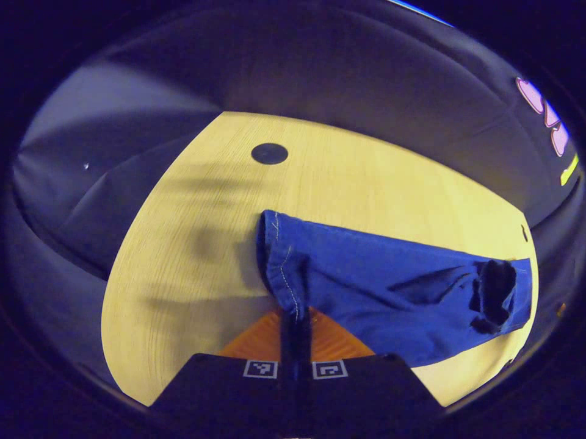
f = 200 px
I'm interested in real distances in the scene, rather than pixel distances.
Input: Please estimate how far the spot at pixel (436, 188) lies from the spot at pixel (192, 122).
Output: 46.4 cm
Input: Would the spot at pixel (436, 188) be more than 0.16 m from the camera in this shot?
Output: Yes
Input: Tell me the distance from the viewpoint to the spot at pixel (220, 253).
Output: 17.7 cm
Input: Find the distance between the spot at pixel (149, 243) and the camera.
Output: 17.1 cm
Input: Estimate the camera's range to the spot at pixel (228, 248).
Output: 18.1 cm
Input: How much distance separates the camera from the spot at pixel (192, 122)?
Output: 29.1 cm
